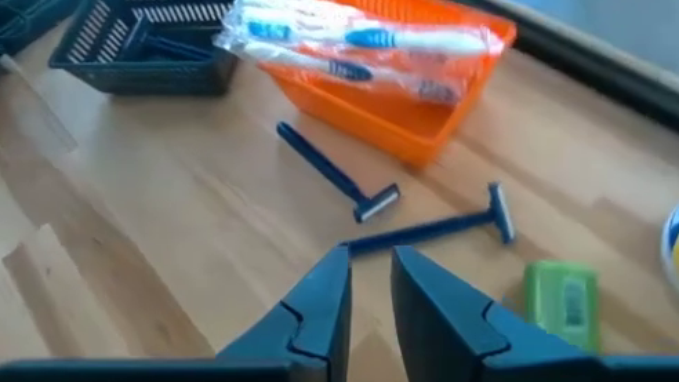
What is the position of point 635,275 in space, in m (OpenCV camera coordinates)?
(0.179, 0.051, 0.271)

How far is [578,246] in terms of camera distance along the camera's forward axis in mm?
284

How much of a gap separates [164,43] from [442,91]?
27.5 centimetres

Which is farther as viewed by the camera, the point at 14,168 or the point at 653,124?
the point at 14,168

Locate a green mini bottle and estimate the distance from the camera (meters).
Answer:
[561,302], 0.248 meters

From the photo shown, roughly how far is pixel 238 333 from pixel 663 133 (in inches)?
12.60

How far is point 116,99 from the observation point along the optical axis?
412mm

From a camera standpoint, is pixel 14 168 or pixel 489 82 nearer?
pixel 489 82

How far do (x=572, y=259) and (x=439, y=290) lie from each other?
240mm

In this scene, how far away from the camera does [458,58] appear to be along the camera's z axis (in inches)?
11.79

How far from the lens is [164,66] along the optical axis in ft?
1.161

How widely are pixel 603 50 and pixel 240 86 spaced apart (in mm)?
291

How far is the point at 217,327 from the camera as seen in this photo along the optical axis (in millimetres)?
298

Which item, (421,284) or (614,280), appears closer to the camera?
(421,284)

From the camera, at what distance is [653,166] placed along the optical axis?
0.299 meters

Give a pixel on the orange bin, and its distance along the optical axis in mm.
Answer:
(436, 102), 333 mm

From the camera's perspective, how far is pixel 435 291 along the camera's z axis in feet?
0.259

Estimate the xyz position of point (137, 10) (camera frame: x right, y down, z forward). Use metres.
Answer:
(-0.200, -0.179, 0.436)

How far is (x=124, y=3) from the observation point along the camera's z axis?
43.1cm
